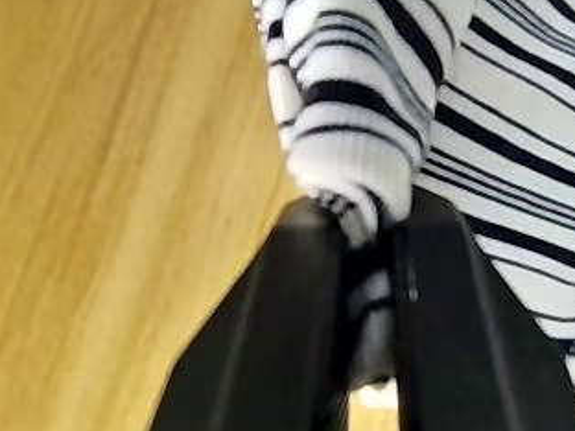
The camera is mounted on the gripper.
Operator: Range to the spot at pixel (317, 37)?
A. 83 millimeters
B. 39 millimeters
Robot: A
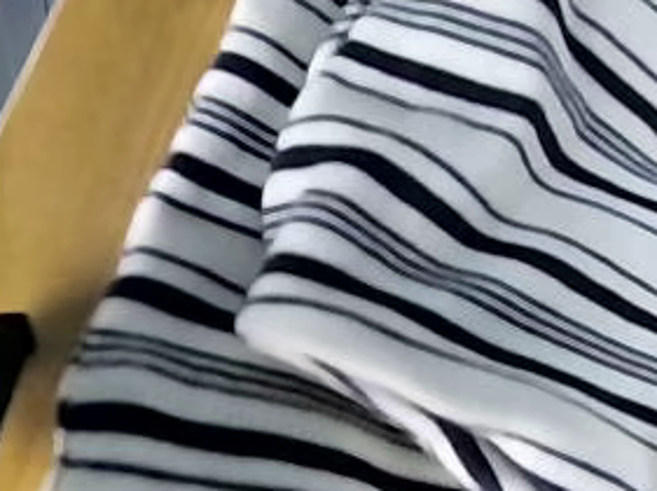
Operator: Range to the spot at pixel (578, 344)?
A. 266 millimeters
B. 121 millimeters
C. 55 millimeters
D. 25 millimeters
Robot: B
